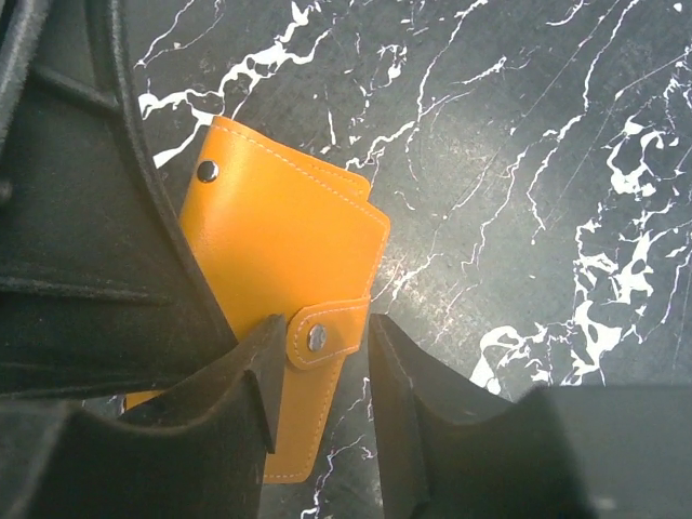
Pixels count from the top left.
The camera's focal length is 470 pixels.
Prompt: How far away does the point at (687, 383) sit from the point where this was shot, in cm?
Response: 24.5 centimeters.

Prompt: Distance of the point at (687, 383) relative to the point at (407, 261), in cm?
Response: 15.9 centimeters.

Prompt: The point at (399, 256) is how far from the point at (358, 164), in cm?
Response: 5.1 centimeters.

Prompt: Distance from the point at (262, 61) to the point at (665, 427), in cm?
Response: 24.4 centimeters.

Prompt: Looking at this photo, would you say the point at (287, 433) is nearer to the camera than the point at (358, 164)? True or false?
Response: True.

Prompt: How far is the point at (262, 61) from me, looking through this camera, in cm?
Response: 23.9 centimeters.

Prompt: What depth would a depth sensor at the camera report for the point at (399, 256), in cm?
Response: 23.7 centimeters.

